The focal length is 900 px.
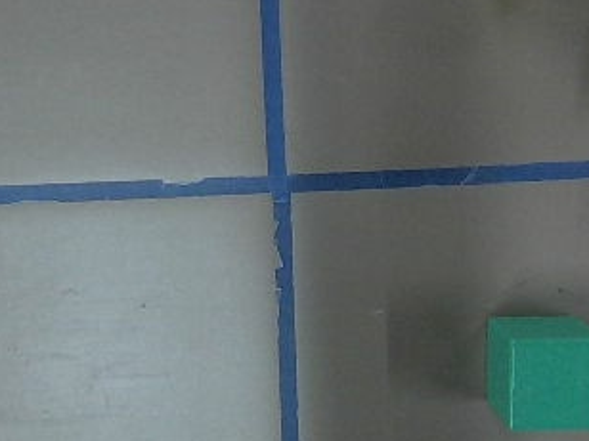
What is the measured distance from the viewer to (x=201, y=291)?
1.649ft

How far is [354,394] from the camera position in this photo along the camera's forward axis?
514mm

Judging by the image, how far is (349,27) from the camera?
0.480 meters

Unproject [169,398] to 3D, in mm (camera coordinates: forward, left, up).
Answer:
(512, 72, -103)

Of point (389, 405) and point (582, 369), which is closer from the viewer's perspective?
point (582, 369)

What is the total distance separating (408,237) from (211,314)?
119mm

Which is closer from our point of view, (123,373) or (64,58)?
(64,58)

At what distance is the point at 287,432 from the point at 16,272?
0.591 feet

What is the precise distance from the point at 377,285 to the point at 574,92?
0.149m

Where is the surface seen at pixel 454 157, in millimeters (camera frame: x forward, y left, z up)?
(493, -87, 34)

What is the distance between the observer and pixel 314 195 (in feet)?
1.622

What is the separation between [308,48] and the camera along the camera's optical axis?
18.94 inches

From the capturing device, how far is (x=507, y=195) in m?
0.497

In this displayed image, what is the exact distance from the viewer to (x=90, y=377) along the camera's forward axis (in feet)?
1.671

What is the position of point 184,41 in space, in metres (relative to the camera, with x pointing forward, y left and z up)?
(0.479, 0.058, 0.095)

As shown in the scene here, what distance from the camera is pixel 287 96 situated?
0.485 meters

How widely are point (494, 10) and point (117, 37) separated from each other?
199mm

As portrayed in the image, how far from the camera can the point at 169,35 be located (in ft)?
1.568

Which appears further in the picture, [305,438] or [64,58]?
[305,438]

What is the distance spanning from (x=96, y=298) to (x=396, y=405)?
0.183 meters

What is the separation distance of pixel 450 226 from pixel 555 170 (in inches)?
2.54
